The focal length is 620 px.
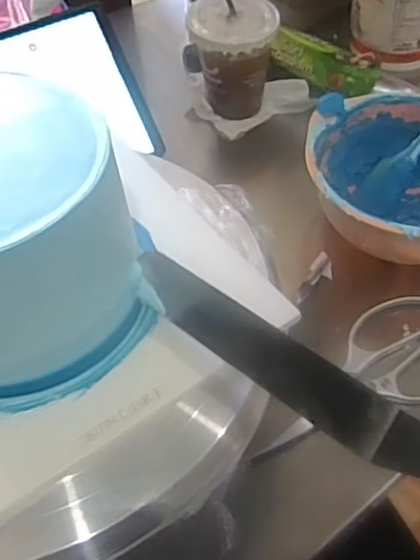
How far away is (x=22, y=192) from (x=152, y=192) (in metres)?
0.143

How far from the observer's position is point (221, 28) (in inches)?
23.87

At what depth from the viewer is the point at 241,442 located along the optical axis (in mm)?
314

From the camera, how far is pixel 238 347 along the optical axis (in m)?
0.303

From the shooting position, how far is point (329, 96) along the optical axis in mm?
561

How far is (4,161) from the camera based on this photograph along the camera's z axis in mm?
287

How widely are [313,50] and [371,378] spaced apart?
0.389 meters

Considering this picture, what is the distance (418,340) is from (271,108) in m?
0.328

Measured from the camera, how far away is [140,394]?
1.036ft

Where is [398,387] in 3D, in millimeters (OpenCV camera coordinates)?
(143, 81, 447)

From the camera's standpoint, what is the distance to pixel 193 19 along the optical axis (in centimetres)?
60.2

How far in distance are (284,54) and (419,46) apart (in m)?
0.163

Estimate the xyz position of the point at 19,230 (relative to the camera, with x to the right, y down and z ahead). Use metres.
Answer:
(-0.074, -0.020, 0.258)

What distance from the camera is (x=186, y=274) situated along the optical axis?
32.0 cm

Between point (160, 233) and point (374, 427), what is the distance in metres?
0.182

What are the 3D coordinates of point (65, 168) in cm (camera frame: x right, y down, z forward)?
(-6.1, -4.9, 28.1)

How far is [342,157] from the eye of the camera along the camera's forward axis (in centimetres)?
58.4

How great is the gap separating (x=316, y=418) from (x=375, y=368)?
0.196 m
